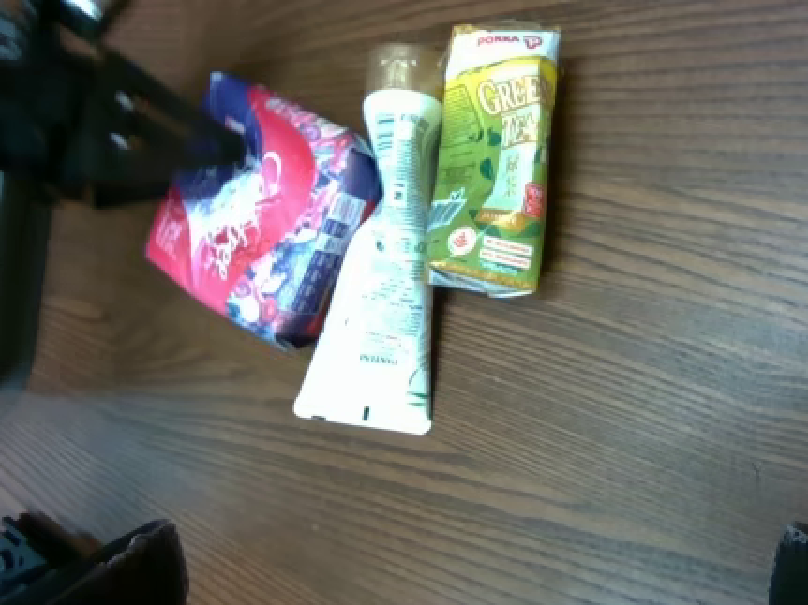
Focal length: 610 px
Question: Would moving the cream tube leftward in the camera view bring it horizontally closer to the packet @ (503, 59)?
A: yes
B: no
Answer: B

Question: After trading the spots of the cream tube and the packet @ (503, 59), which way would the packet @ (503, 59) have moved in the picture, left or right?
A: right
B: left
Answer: B

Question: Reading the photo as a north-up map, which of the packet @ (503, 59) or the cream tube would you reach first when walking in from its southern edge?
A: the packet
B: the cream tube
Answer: B

